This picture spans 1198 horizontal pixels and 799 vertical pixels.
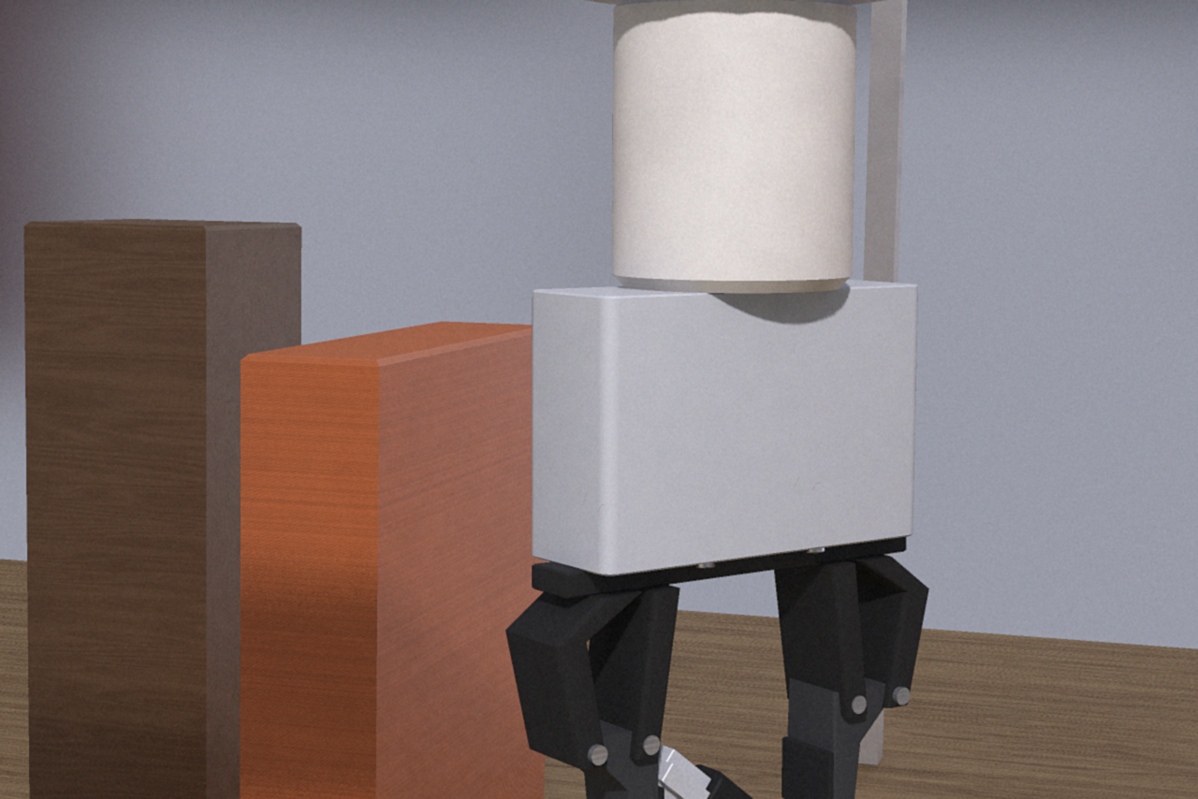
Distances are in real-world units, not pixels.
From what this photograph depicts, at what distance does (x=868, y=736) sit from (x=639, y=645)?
10.229ft

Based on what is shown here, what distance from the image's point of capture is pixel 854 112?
0.49m

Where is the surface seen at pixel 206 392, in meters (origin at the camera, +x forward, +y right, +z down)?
(1.851, -0.343, -0.006)

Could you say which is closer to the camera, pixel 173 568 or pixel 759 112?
pixel 759 112

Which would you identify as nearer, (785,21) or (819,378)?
(785,21)

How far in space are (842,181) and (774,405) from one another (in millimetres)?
55

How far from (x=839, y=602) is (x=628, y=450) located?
8.1 cm

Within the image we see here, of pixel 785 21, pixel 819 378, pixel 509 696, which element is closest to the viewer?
pixel 785 21

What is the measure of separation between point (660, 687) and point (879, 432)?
0.09m

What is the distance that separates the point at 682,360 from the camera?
48.0cm

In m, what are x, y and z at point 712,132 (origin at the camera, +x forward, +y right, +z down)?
(0.475, 0.026, -0.060)

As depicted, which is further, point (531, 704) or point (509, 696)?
point (509, 696)

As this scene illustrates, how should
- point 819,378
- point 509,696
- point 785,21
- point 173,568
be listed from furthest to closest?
point 173,568 → point 509,696 → point 819,378 → point 785,21

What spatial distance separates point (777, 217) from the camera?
47.8 cm

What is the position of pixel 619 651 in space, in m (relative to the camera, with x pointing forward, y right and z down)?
(0.496, 0.005, 0.059)

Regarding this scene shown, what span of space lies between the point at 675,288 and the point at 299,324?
1582 mm

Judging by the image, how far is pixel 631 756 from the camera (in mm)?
489

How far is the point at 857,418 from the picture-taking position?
513 millimetres

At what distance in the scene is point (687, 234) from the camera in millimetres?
479

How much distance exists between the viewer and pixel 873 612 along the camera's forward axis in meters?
0.54

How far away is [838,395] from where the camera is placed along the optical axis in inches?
20.02

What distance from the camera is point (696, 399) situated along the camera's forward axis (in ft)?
1.58

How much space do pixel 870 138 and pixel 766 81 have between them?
301.4cm
